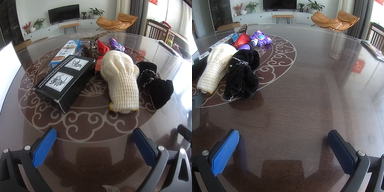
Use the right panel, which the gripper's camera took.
- How far is the spot at (232,126) from where the picture was taken?
- 4.5 inches
- camera to the spot at (305,104) longer than camera to the spot at (298,75)?
- No
- Looking at this photo, is the spot at (237,102) farther from the camera than the spot at (288,60)?
- No
- Check whether the distance from the camera to the spot at (310,79) is below 10 inches.
- Yes
- What's the depth of the spot at (321,91) in this frame?
- 6.1 inches
- dist the spot at (232,126) to the spot at (298,75)?
- 5.1 inches
